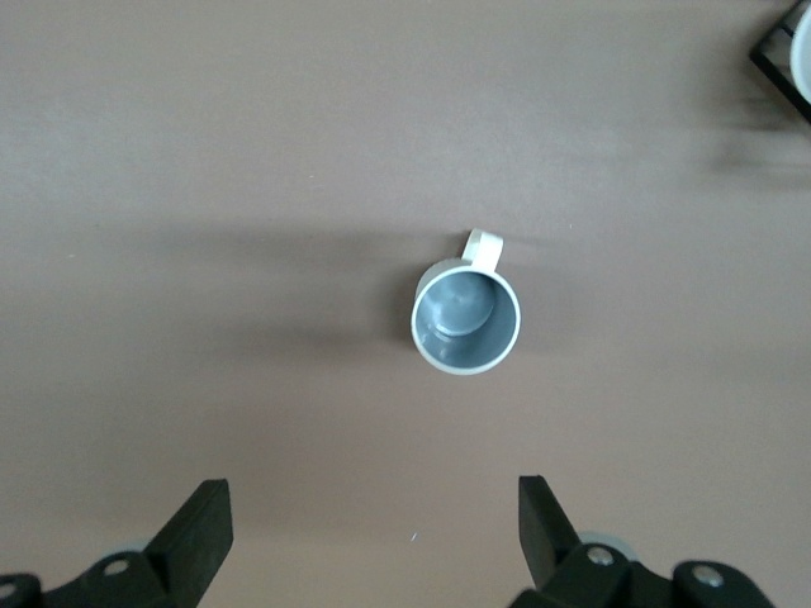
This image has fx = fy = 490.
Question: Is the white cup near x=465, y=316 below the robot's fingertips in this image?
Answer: No.

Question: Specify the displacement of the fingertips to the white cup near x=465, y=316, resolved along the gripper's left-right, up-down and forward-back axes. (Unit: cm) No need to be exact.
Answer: Head 7 cm right, 2 cm up and 30 cm forward.

